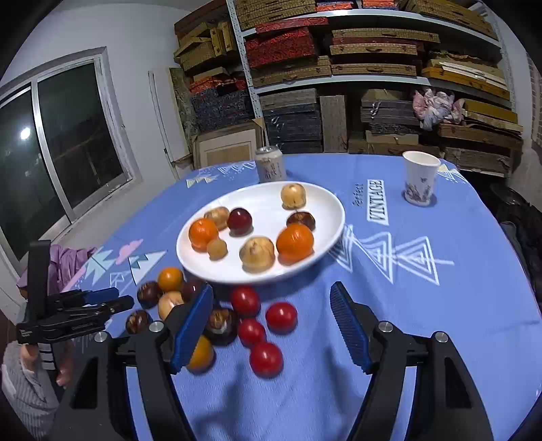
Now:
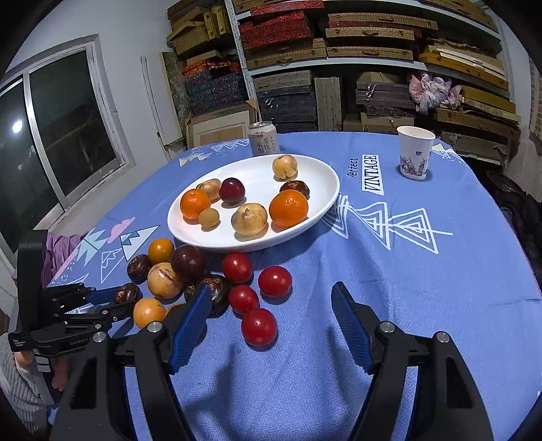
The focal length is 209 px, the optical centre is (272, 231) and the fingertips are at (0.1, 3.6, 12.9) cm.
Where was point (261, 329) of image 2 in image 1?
[268, 360]
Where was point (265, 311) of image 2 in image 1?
[271, 345]
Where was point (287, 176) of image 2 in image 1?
[295, 205]
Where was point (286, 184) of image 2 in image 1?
[293, 215]
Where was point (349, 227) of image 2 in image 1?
[354, 260]
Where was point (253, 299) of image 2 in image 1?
[261, 332]
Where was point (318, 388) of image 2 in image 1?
[319, 412]
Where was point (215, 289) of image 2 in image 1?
[224, 321]
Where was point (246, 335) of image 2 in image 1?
[253, 366]
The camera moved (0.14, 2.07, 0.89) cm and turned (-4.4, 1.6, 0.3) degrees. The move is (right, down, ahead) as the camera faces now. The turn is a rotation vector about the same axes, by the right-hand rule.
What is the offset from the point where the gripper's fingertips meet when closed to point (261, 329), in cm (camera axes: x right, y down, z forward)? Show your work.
Match in image 1: (268, 360)
Lens distortion: too large to triangulate
Estimated depth ~ 14.5 cm
Right of the camera ~ -0.8 cm
Down from the camera ~ 7.3 cm
Offset = (right, down, depth) - fingertips = (-0.8, 7.3, 14.5) - (0.1, 3.6, 12.9) = (-0.9, 3.7, 1.6) cm
Between the fingers? no
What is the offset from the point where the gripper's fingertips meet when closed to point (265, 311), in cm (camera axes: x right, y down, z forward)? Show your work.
Match in image 1: (271, 345)
Lens distortion: too large to triangulate
Estimated depth ~ 15.6 cm
Right of the camera ~ -0.6 cm
Down from the camera ~ 6.3 cm
Offset = (right, down, depth) - fingertips = (-0.6, 6.3, 15.6) - (0.1, 3.6, 12.9) = (-0.7, 2.7, 2.7) cm
Between the fingers? no
